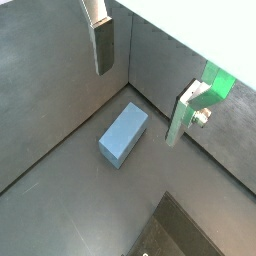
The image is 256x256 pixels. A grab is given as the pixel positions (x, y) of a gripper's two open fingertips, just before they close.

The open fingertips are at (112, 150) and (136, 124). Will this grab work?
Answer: No

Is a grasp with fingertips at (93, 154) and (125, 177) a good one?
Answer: No

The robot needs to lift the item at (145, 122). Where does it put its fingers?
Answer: [[119, 112], [148, 139]]

